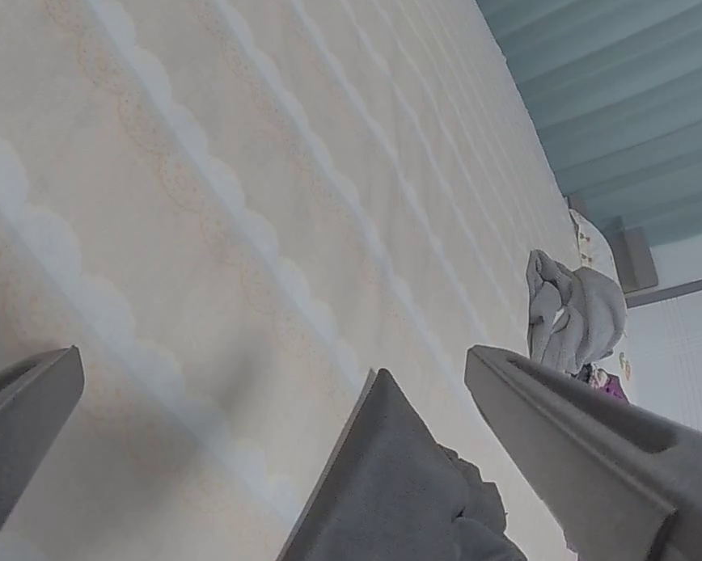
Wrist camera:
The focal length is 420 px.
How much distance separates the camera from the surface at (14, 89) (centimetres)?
9.9cm
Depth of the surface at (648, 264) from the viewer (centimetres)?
161.5cm
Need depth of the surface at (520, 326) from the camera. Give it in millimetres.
532mm
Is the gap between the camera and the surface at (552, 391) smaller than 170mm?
yep
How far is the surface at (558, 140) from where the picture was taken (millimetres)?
1531mm
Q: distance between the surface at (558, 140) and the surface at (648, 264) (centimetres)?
64.8cm
